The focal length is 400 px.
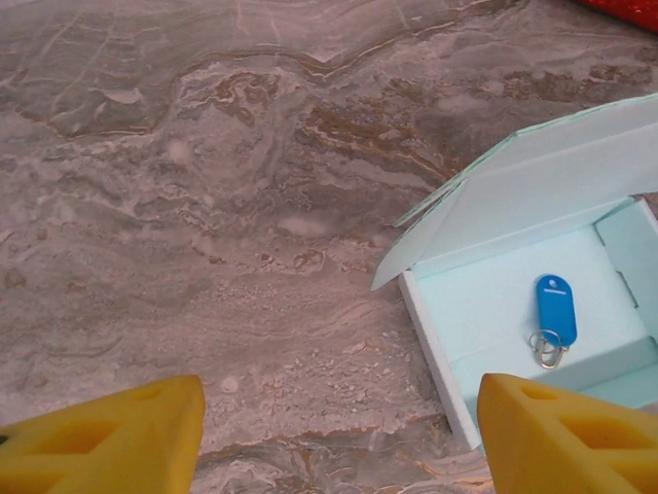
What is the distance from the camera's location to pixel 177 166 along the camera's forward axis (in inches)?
11.72

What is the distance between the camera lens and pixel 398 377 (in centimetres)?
25.6

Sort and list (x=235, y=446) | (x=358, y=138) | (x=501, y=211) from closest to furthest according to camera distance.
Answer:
(x=501, y=211) → (x=235, y=446) → (x=358, y=138)

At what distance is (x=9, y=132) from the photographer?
306 mm

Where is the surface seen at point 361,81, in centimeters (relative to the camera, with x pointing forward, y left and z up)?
(31.8, -2.2, 13.1)

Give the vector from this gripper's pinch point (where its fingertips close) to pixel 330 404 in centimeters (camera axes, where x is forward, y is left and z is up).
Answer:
(15.9, 0.3, -6.3)

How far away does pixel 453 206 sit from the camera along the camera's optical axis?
157 mm

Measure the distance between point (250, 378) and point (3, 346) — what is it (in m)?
0.165

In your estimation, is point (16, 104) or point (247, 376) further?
point (16, 104)

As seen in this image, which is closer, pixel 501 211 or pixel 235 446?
pixel 501 211

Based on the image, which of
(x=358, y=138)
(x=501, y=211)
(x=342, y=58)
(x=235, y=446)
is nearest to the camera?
(x=501, y=211)

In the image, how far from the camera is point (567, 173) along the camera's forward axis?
0.537 ft

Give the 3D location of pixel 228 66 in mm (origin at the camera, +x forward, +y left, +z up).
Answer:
(323, 85, 146)

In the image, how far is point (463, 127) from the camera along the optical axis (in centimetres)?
30.7

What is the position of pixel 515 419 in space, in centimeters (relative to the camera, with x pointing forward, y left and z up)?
(7.5, -3.4, -3.2)

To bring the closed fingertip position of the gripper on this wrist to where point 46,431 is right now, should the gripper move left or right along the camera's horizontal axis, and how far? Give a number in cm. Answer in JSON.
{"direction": "left", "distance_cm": 4.9}

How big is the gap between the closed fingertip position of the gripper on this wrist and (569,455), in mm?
48

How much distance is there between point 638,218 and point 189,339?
29.4cm

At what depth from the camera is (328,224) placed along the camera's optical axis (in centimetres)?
28.5

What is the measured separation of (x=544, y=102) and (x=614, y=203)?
0.364ft

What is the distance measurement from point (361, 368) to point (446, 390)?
59mm

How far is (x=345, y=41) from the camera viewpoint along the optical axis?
32.9 cm

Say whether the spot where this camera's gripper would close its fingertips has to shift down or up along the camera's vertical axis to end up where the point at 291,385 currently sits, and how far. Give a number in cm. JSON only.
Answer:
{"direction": "down", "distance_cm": 5.2}

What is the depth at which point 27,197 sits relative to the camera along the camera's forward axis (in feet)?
0.955

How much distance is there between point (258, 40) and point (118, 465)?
33.8 centimetres

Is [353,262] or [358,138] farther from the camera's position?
[358,138]

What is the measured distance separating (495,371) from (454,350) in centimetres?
2.8
